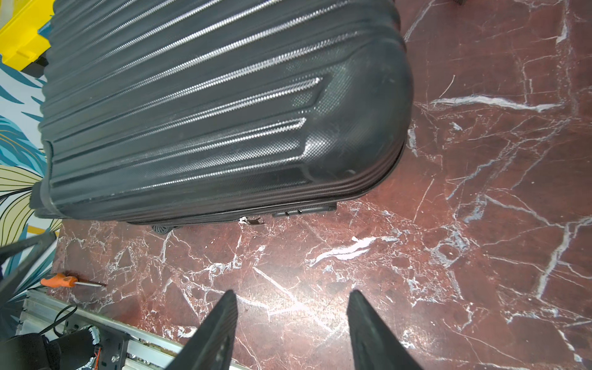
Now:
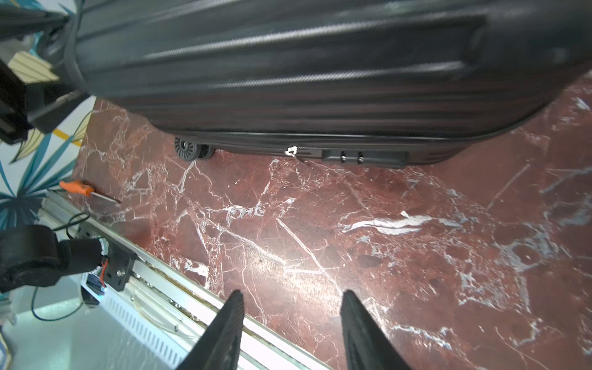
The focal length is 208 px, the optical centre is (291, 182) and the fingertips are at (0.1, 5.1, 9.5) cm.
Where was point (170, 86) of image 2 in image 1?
[130, 208]
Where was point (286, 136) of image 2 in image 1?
[235, 212]
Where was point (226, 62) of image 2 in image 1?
[167, 190]
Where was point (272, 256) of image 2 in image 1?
[255, 304]
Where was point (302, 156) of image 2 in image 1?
[254, 220]
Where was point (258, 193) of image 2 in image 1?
[233, 247]
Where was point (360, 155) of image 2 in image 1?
[299, 209]
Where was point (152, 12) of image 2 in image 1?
[108, 165]
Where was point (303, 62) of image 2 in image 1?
[217, 188]
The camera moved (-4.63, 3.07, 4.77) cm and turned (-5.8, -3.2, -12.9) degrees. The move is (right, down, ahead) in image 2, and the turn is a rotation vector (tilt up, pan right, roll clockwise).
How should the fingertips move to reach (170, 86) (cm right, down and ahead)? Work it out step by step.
Same point in image 1: (130, 208)
Lens distortion: small, but non-square pixels can throw off triangulation
Depth by eye ≈ 13.5 cm
Right of the camera ≈ -7.9 cm
Down from the camera ≈ -5.8 cm
From the fingertips = (right, down, depth) − fingertips = (-7.9, -5.8, 13.5) − (0.1, 5.1, 9.5) = (-8.0, -10.9, 4.0) cm
Is that point where the fingertips would close? no
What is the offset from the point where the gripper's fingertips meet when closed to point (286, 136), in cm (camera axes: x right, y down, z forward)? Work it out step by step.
Same point in image 1: (235, 212)
Lens distortion: small, but non-square pixels can throw off triangulation
Depth by eye ≈ 17.4 cm
Right of the camera ≈ -0.4 cm
Down from the camera ≈ -3.6 cm
From the fingertips = (right, down, depth) − fingertips = (-0.4, -3.6, 17.4) − (0.1, 5.1, 9.5) = (-0.5, -8.7, 7.9) cm
Is that point where the fingertips would close? no
